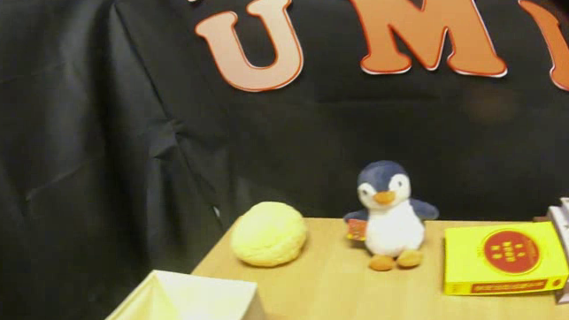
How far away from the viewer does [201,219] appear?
1056mm

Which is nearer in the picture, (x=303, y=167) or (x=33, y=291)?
(x=33, y=291)

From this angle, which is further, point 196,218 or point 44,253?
point 196,218

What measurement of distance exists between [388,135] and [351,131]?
0.10 m

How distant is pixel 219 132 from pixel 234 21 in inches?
17.04

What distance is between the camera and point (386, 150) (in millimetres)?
741

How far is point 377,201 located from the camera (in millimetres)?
527

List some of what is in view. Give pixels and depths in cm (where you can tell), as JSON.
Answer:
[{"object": "flat yellow box", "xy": [503, 258]}, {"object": "plush penguin", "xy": [390, 217], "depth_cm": 53.0}, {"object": "round yellow cushion", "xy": [269, 234], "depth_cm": 58.3}, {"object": "wooden table", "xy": [357, 316], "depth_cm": 42.2}]

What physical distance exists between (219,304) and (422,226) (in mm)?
412

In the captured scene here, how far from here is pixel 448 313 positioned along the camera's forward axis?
14.39 inches

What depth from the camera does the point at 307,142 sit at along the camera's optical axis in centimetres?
84.4

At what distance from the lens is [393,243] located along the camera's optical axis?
0.52 metres

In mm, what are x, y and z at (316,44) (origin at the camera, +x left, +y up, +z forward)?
(-94, 341, 691)

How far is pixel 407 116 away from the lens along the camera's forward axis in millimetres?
675

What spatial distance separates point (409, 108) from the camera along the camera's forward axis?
664 mm

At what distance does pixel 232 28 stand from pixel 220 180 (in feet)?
2.01

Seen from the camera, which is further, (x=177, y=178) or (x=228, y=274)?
(x=177, y=178)

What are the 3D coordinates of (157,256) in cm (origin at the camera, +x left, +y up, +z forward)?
(46.7, -40.4, 94.6)
